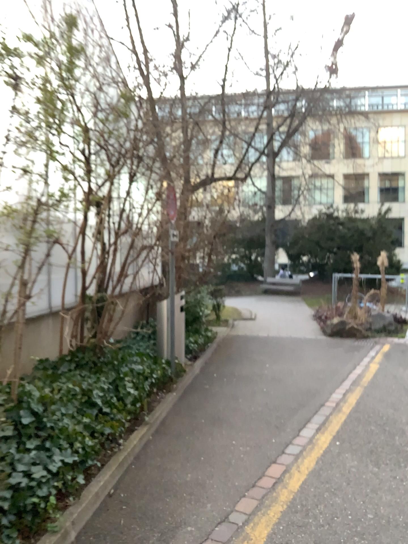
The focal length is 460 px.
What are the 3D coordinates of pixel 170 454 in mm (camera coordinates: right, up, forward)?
(-251, -1429, 3449)

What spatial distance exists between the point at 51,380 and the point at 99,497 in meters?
1.30

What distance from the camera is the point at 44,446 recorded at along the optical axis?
2715 mm

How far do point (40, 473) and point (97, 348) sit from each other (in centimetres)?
218

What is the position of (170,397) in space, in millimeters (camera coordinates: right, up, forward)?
(-338, -1340, 4648)

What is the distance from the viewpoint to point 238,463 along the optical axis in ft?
11.0

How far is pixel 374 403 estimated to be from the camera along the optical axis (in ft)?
15.1

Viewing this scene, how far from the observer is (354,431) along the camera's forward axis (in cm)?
394

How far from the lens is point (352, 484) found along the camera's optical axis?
3.05m

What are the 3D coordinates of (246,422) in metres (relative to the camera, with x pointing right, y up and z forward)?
(0.39, -1.42, 4.12)

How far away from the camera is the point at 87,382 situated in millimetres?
3885

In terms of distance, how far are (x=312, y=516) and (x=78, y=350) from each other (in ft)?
8.83

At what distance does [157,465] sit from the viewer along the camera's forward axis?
328 centimetres

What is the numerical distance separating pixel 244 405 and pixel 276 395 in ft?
1.58

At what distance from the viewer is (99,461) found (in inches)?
123

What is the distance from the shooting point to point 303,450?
3.58 m
